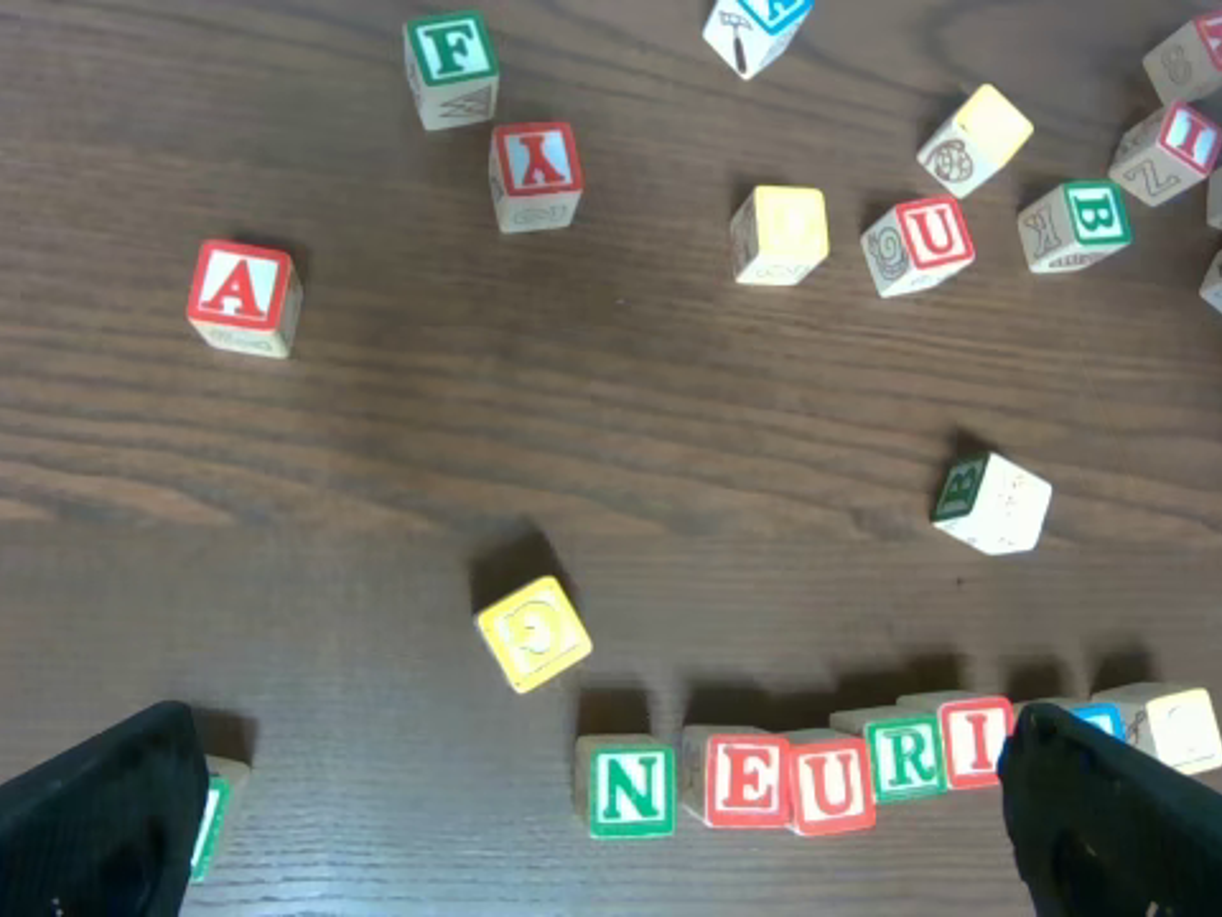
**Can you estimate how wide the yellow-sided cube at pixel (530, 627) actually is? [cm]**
3.0 centimetres, roughly.

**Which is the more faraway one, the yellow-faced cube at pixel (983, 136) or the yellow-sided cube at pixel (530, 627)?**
The yellow-faced cube sits farther back.

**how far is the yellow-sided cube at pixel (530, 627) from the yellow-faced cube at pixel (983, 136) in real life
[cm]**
~28.3 centimetres

